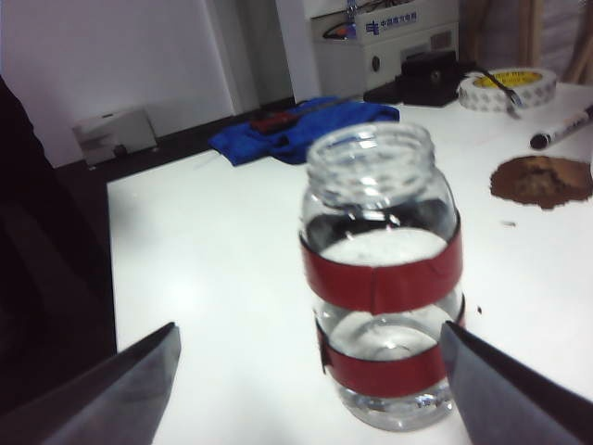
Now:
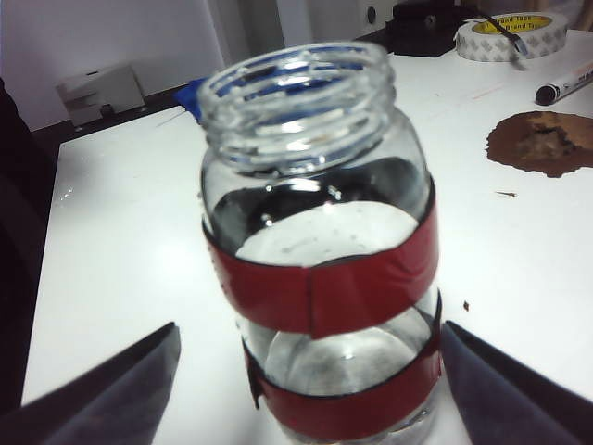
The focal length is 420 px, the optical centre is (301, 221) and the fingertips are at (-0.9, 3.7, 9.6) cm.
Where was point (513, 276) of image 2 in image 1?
[516, 287]
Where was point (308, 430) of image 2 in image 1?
[362, 387]
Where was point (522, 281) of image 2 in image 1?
[523, 290]
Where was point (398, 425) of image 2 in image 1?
[427, 391]
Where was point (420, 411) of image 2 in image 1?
[441, 383]
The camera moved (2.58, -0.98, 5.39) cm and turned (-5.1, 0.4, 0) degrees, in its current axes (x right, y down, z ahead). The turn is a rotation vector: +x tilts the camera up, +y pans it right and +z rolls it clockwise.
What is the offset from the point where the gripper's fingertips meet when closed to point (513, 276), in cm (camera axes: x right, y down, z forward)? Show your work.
In image 1: (516, 287)
Lens distortion: small
Without the rotation = (516, 287) rotated by (5.1, -0.4, 0) degrees = (510, 249)
Parallax in y = 249 - 276 = -27 px
Pixels from centre = 249 - 221 = 28 px
Depth = (focal length * move down - pixels from centre * move ahead) / parallax = (420 * (-0.98) - 28 * 5.39) / (-27) = (-411.6 - 150.92) / (-27) = -562.52 / (-27) = 20.8 cm
Right of the camera = (x - centre x) * depth / focal length = (513 - 301) * 20.8 / 420 = 10.5 cm
Down from the camera = (y - centre y) * depth / focal length = (276 - 221) * 20.8 / 420 = 2.7 cm
Offset = (right, down, depth) - fingertips = (10.5, 2.7, 20.8) - (-0.9, 3.7, 9.6) = (11.4, -1.0, 11.2) cm
Is that point where the fingertips would close? no
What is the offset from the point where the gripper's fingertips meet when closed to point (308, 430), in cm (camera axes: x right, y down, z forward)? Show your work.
In image 1: (362, 387)
Lens distortion: small
Without the rotation = (362, 387) rotated by (5.1, -0.4, 0) degrees = (357, 345)
Parallax in y = 345 - 430 = -85 px
Pixels from centre = 345 - 221 = 124 px
Depth = (focal length * move down - pixels from centre * move ahead) / parallax = (420 * (-0.98) - 124 * 5.39) / (-85) = (-411.6 - 668.36) / (-85) = -1079.96 / (-85) = 12.7 cm
Right of the camera = (x - centre x) * depth / focal length = (308 - 301) * 12.7 / 420 = 0.2 cm
Down from the camera = (y - centre y) * depth / focal length = (430 - 221) * 12.7 / 420 = 6.3 cm
Offset = (right, down, depth) - fingertips = (0.2, 6.3, 12.7) - (-0.9, 3.7, 9.6) = (1.1, 2.6, 3.1) cm
Is that point where the fingertips would close? no
